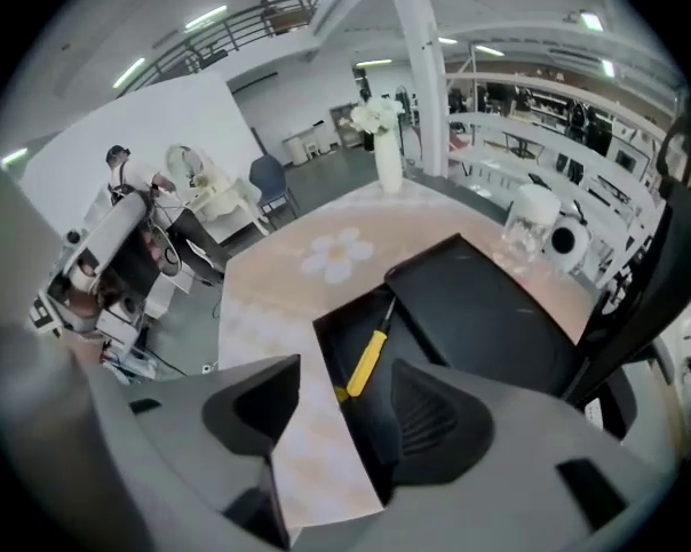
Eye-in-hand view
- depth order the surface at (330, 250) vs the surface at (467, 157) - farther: The surface at (467, 157).
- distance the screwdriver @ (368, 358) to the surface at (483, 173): 301.1 centimetres.
